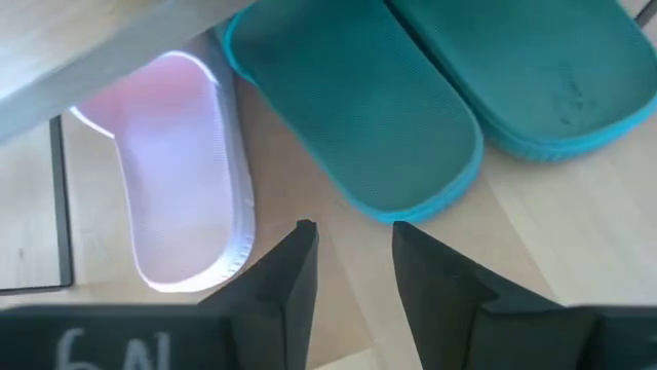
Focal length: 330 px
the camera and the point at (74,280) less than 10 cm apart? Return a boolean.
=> false
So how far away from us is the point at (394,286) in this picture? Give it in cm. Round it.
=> 19 cm
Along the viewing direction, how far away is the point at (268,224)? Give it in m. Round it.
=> 0.22 m
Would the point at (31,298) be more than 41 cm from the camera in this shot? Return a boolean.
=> false
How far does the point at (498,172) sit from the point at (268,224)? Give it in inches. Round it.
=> 6 in
